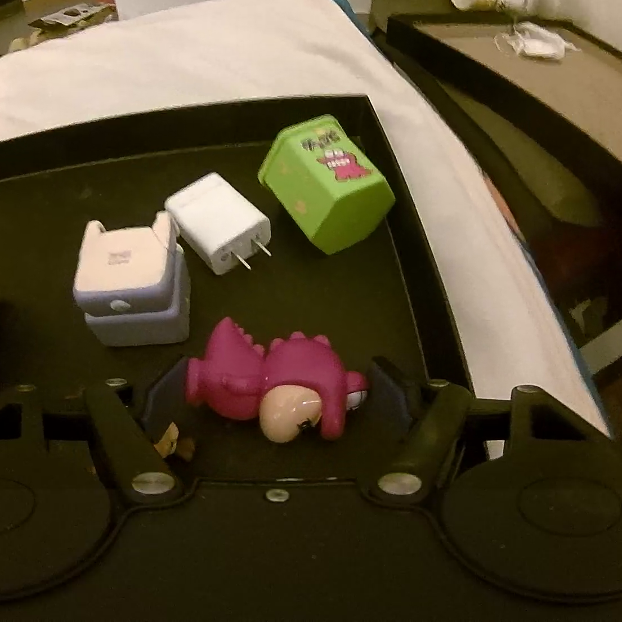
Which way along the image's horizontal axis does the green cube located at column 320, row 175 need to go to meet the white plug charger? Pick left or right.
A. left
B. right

A. left

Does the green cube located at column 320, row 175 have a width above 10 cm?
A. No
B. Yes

A. No

